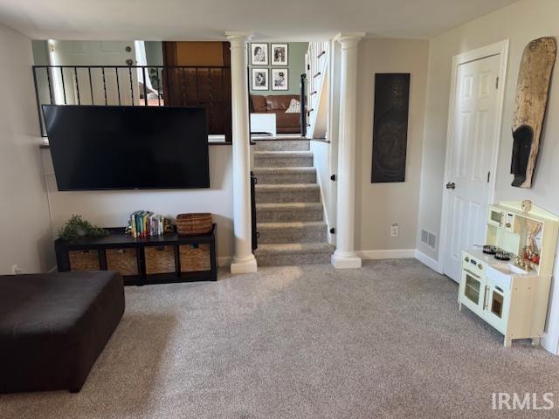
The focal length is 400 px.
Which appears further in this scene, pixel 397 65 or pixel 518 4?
pixel 397 65

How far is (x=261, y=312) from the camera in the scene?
322 cm

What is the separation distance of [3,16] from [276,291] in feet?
10.2

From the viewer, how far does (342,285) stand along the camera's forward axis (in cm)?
375

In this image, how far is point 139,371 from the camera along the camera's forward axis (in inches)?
95.5

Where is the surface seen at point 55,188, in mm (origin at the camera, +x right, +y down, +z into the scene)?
(-2244, -214, 3979)

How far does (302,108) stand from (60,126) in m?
3.72

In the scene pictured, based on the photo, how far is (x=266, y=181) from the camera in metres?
4.90

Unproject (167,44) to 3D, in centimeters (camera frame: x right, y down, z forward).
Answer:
(-158, -232, 560)

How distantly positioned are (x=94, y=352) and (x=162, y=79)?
14.1 feet

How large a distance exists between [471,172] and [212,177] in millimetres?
2478

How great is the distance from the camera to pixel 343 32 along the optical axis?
3.77 meters

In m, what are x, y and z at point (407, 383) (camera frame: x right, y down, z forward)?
(0.74, 1.00, 2.29)

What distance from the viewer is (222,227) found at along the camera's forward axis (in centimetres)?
430

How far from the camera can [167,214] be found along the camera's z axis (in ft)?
13.7

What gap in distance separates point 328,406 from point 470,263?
162 centimetres

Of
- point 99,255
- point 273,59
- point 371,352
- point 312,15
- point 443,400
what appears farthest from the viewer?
point 273,59

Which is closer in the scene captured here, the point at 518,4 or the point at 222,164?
the point at 518,4

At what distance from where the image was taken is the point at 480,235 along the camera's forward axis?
11.2ft

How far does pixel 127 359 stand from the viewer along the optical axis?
255 centimetres

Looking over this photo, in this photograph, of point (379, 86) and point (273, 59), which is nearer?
point (379, 86)

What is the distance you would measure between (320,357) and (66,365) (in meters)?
1.49

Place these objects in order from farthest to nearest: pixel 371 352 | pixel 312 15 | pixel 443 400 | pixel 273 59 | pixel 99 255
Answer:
pixel 273 59 > pixel 99 255 > pixel 312 15 > pixel 371 352 > pixel 443 400
